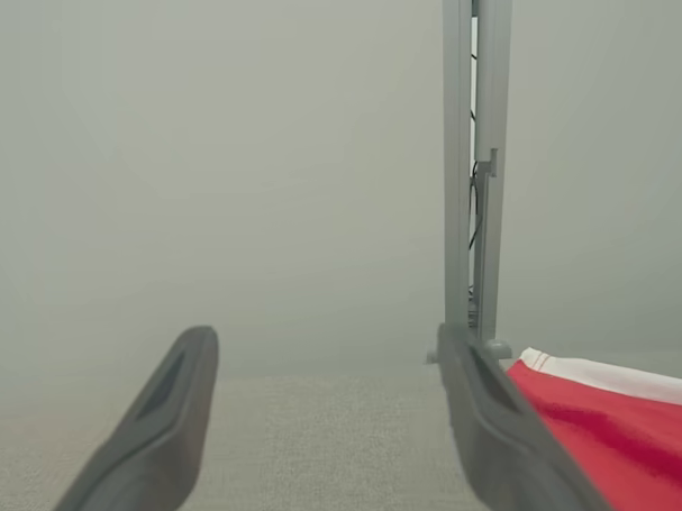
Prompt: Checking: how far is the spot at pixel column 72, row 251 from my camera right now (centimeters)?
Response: 71.6 cm

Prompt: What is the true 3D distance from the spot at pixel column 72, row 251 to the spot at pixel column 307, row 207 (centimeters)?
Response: 31.4 cm

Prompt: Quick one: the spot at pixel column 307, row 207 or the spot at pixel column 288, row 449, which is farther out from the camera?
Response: the spot at pixel column 307, row 207

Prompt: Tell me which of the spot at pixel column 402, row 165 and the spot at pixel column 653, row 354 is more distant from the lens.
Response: the spot at pixel column 402, row 165

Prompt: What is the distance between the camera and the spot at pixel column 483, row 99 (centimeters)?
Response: 67.2 cm

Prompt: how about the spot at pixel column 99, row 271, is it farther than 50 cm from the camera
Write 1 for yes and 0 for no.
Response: 1

